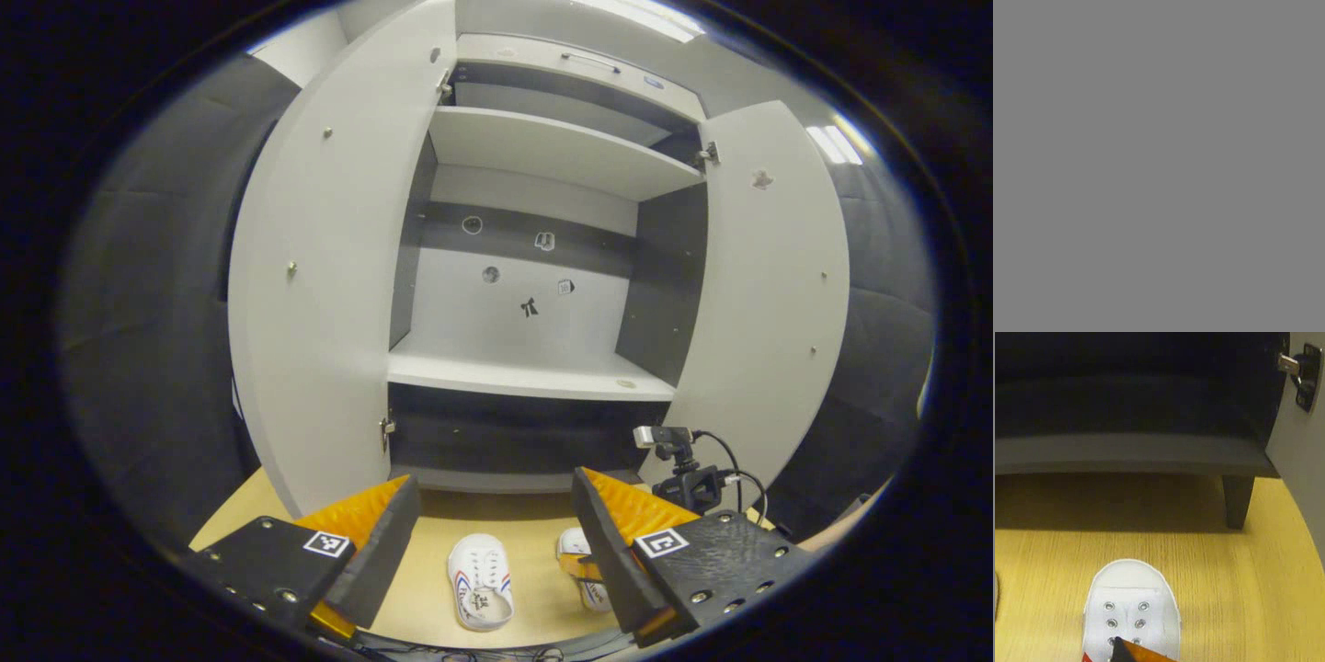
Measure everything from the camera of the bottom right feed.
The camera sees the wooden floor at (1040, 559) at a depth of 26.8 centimetres.
From the camera's viewpoint, the farther of point (1219, 654) and point (1183, 580) is point (1183, 580).
Relative to the camera, point (1039, 406) sits at a depth of 28.2 centimetres.
Between point (1120, 434) and point (1139, 604), the one that lies farther from the camera is point (1120, 434).
